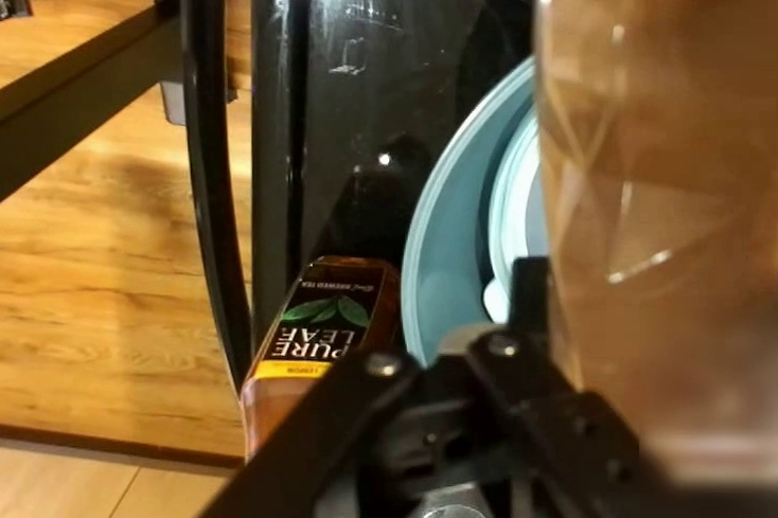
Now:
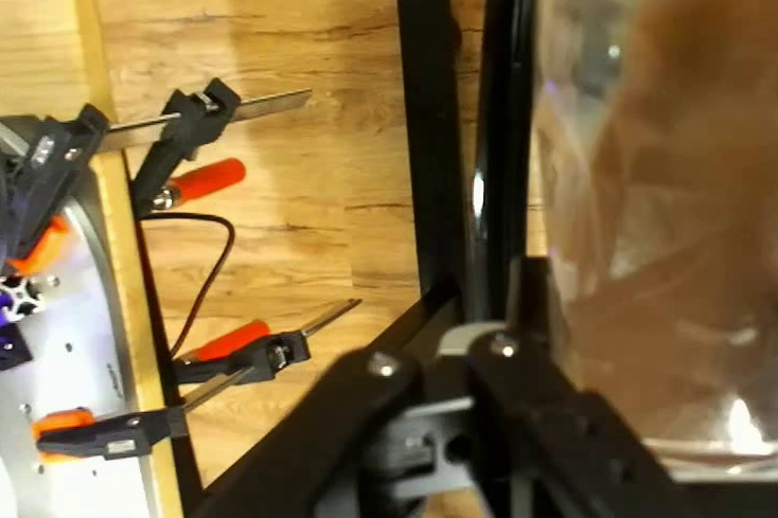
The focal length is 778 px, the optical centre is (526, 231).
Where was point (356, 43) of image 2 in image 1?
out of view
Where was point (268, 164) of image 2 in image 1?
out of view
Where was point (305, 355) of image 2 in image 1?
[25, 12]
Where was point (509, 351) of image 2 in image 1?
on the gripper
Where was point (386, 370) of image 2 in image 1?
on the gripper
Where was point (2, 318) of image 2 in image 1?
out of view
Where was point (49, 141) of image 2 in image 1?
out of view
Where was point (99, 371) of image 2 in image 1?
out of view
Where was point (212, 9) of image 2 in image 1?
out of view
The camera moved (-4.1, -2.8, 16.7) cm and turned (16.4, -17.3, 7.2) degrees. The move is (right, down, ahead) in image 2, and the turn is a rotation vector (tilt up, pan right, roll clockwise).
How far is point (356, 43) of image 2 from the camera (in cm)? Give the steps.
Match in image 1: out of view, so can't triangulate
Estimated depth ~ 121.6 cm
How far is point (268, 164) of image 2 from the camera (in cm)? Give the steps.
Match in image 1: out of view, so can't triangulate
Estimated depth ~ 130.9 cm
